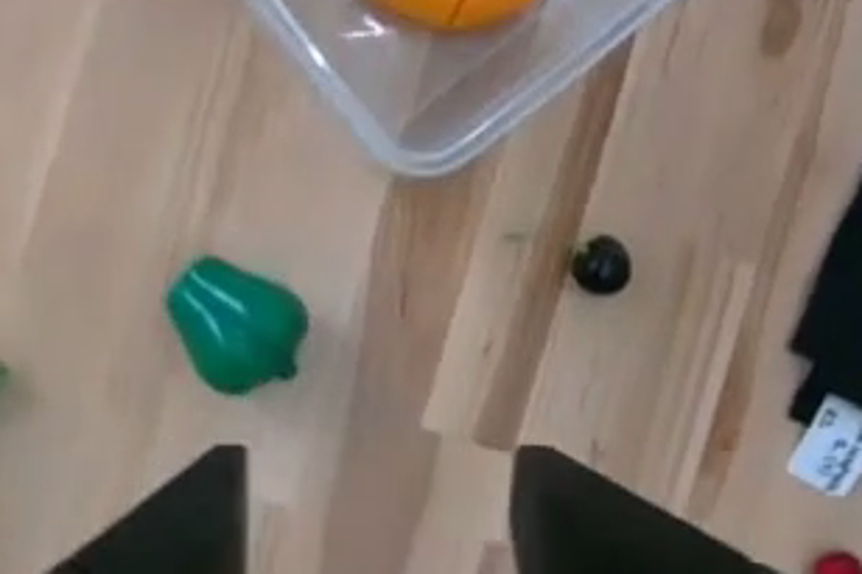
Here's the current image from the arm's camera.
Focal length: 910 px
The green toy pepper measures 54 millimetres across.
